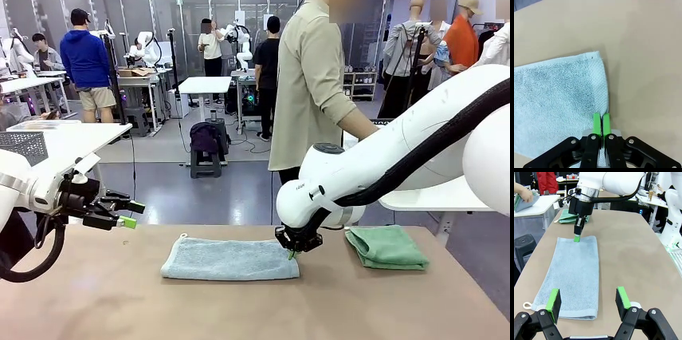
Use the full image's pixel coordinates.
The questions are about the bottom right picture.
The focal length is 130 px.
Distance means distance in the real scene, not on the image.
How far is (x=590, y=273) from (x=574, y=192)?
29.2 cm

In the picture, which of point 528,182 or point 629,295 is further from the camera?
point 528,182

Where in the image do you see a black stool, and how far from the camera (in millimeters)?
[525,244], 1283 millimeters

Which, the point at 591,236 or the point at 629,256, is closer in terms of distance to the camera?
the point at 629,256

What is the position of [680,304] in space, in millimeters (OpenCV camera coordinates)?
(268, 153, 330)

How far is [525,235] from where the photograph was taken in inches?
56.19

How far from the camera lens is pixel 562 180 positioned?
10.196ft

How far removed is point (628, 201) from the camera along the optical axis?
5.793 feet

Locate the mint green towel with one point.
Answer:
[571, 216]

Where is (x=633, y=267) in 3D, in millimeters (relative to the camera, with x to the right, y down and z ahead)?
(128, 41, 449)

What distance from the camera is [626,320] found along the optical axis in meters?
0.089

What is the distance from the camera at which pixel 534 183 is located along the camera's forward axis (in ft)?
10.654

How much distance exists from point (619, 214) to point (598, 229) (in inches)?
11.42

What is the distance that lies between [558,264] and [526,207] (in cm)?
79.6

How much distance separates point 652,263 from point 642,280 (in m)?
0.114

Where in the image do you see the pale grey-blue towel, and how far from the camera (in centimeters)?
(571,273), 40.4 centimeters

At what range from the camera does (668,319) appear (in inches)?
11.53

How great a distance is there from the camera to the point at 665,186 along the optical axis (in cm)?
269.7

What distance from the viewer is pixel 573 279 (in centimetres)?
38.6

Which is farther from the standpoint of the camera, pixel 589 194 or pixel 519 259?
pixel 519 259
